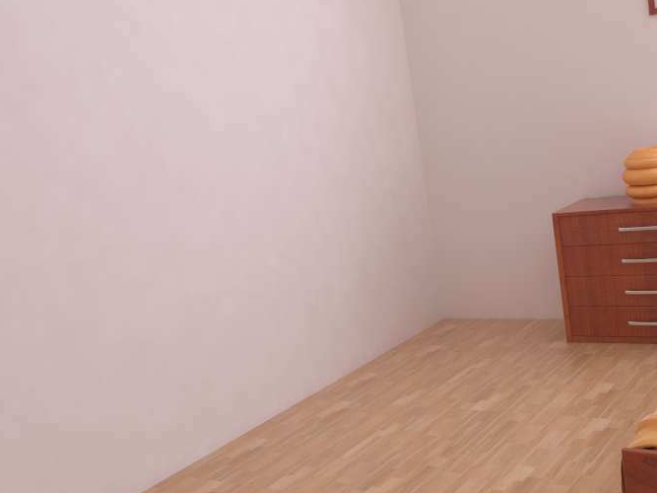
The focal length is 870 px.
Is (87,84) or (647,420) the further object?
(87,84)

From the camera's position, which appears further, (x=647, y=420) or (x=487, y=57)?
(x=487, y=57)

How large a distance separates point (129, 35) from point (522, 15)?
204 centimetres

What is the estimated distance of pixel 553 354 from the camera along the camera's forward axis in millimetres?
3925

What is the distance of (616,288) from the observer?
3882mm

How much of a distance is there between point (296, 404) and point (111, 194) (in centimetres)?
130

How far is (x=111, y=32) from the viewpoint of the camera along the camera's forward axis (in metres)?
3.13

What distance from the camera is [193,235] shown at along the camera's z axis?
11.1 ft

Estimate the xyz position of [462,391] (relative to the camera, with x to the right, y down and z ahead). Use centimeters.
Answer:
(56, 61, 362)

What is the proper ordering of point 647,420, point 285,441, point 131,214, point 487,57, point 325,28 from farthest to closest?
point 487,57, point 325,28, point 285,441, point 131,214, point 647,420

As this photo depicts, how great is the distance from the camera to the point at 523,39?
14.2 ft

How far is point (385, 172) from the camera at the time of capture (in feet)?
14.8

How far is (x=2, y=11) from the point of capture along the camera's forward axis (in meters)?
2.79

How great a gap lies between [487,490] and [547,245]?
206 centimetres

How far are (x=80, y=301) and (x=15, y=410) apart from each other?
0.41 metres

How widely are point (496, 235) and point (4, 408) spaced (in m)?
2.74

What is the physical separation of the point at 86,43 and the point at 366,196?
172 cm

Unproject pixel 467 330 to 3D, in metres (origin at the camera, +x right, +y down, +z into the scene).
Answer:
(0.73, 0.45, 4.58)

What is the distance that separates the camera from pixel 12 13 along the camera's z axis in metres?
2.81

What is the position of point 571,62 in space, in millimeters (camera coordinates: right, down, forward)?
(1180, -891, 4200)

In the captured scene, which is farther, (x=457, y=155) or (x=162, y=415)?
(x=457, y=155)

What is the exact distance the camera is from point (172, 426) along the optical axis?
3.26 m

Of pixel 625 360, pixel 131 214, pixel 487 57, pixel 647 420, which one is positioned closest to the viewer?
pixel 647 420
